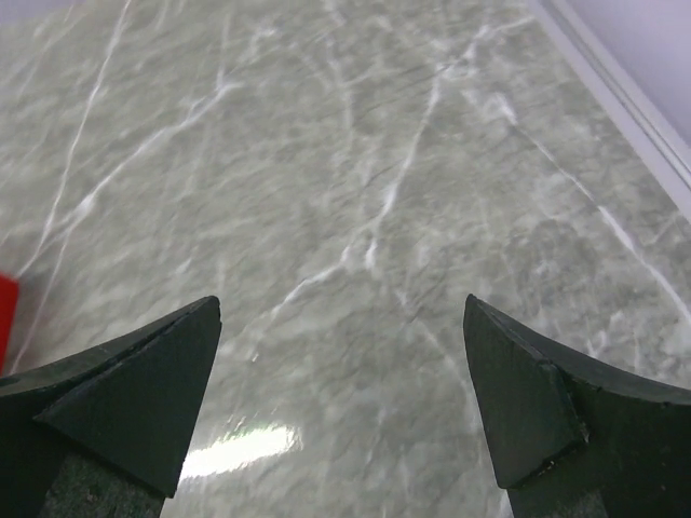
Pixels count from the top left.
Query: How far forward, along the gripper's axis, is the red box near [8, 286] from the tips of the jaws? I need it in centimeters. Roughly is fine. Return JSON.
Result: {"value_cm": 8}
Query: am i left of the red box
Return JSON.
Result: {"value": false}
